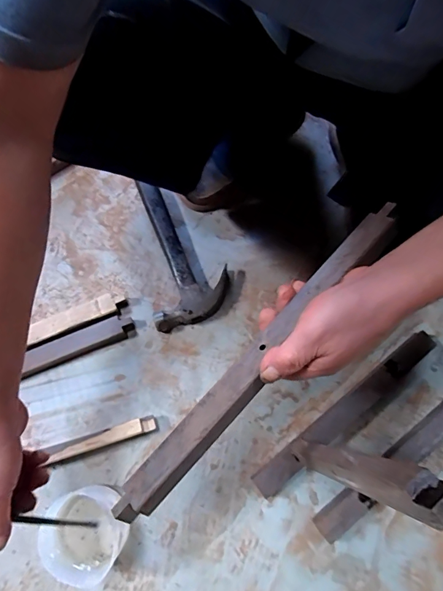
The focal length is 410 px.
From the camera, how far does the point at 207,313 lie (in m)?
0.620

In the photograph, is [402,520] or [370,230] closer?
[370,230]

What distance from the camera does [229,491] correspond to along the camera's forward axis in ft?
1.861

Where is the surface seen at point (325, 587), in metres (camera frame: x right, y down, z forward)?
(0.134, 0.376, 0.531)

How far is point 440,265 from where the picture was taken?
29.6 cm

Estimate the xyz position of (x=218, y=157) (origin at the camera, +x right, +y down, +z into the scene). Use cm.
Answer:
(-0.5, -20.6, 61.7)

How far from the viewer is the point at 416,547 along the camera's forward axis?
54.3cm

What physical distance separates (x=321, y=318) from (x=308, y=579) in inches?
16.36

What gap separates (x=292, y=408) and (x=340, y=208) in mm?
327

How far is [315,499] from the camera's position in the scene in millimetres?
561

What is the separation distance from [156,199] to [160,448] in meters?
0.409

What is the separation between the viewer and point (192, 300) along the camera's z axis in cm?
61.1

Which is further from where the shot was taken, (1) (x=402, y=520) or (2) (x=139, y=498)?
(1) (x=402, y=520)

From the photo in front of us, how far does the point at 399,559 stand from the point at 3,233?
604 millimetres

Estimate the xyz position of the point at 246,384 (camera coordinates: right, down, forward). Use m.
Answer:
(0.021, 0.075, 0.347)

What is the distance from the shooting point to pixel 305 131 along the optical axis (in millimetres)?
740

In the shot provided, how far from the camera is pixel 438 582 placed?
53.4cm

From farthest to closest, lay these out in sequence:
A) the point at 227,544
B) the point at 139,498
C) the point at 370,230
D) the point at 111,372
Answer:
the point at 111,372, the point at 227,544, the point at 370,230, the point at 139,498

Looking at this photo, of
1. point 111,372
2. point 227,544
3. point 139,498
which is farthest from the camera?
point 111,372

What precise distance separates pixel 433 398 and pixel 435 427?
0.051 m

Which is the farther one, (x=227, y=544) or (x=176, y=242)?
(x=176, y=242)

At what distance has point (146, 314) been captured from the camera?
626 mm

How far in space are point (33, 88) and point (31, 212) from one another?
91mm
